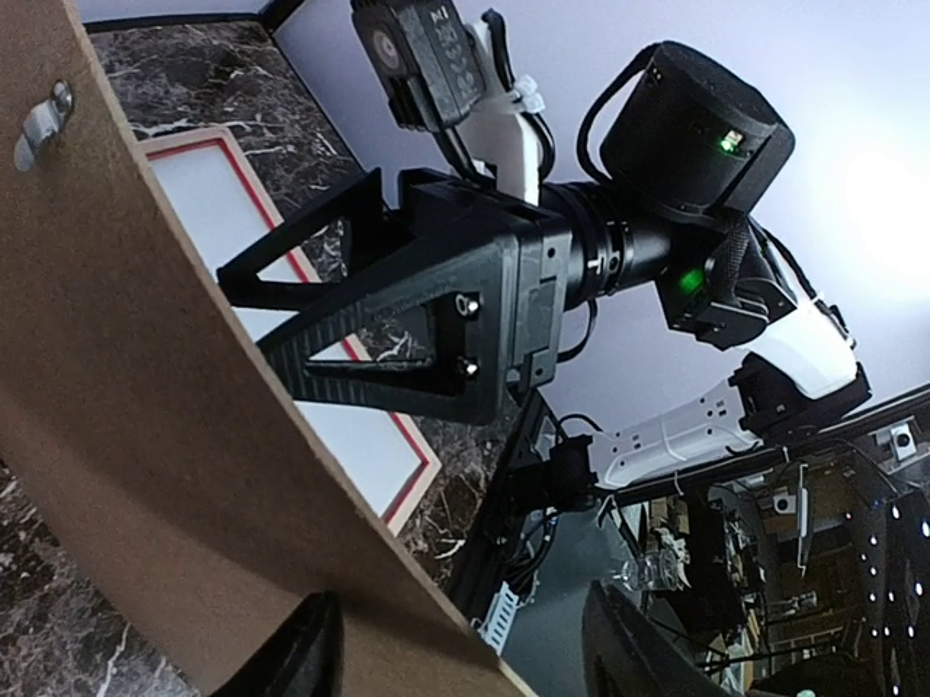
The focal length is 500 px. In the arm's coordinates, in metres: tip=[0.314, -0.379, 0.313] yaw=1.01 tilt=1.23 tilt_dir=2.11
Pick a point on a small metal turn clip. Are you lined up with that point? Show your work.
Small metal turn clip: at (47, 119)
Going straight down, the gripper lands at: (110, 591)
Gap right in the image ≈ -0.108 m
Gap up in the image ≈ 0.065 m
Image right, in the arm's axes = (cos(yaw), sin(yaw)) = (cos(1.01), sin(1.01)) = (0.532, 0.847)
Image up, in the arm's axes = (-sin(yaw), cos(yaw)) = (-0.847, 0.532)
Move = gap right × image right + gap up × image up = -0.108 × (0.532, 0.847) + 0.065 × (-0.847, 0.532) = (-0.113, -0.057) m
Target = tip + move = (0.314, -0.379) + (-0.113, -0.057) = (0.201, -0.436) m
Length of the move = √((-0.113)² + (-0.057)²) = 0.127 m
Lined up (within 0.02 m)? 0.127 ≥ 0.02, so no
